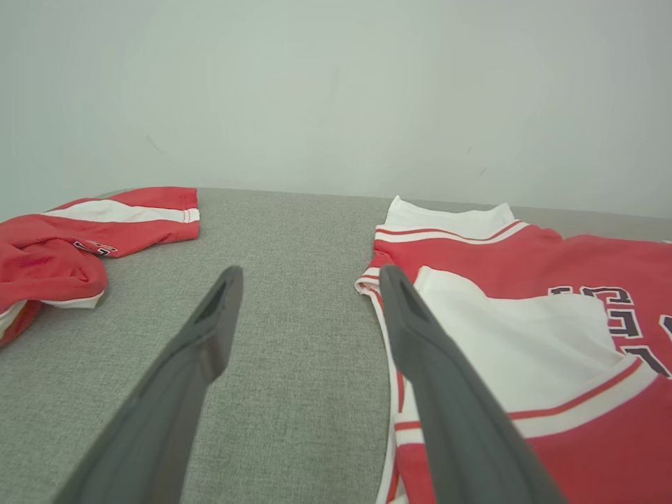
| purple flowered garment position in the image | not in view |
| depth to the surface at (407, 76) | 53.6 cm |
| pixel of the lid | not in view |
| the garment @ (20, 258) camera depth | 20.9 cm |
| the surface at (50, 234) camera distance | 26.1 cm |
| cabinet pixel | not in view |
